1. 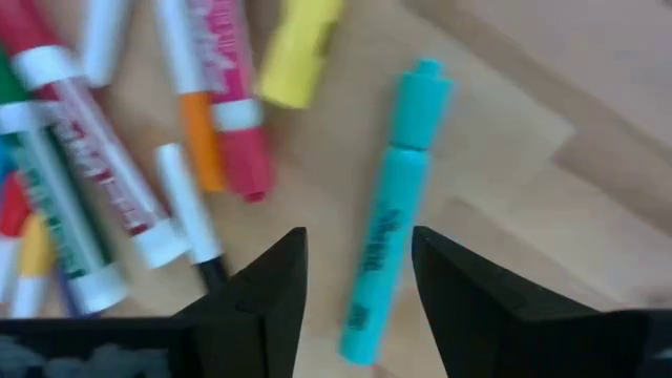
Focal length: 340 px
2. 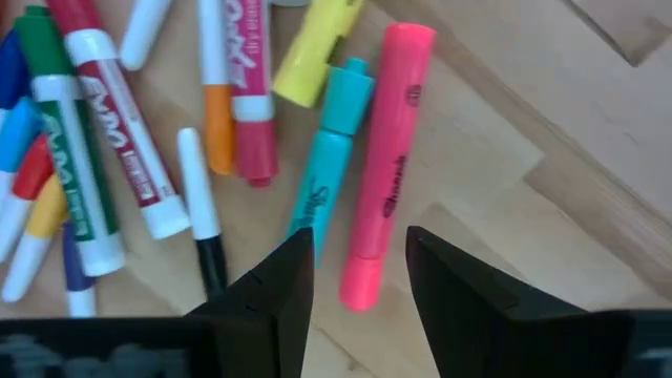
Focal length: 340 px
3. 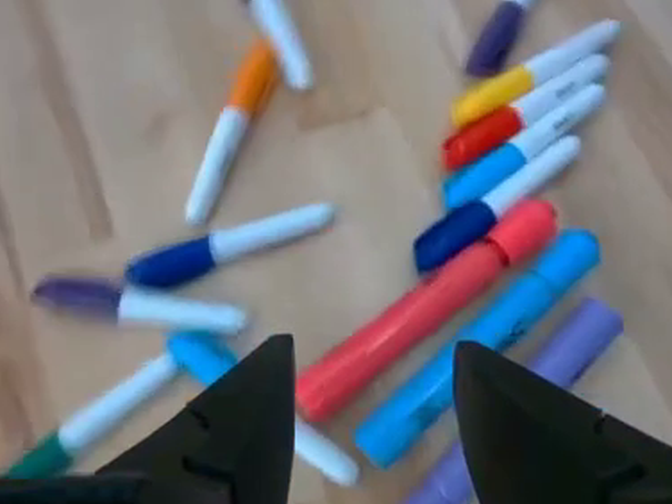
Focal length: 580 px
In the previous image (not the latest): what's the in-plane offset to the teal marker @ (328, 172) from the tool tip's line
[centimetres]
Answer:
left 1.3; up 1.1
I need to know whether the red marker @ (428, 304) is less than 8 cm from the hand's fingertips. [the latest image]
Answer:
no
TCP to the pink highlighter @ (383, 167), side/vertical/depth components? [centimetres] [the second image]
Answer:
right 0.9; up 1.5; forward 3.4
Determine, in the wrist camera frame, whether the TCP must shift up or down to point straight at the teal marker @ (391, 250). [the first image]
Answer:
down
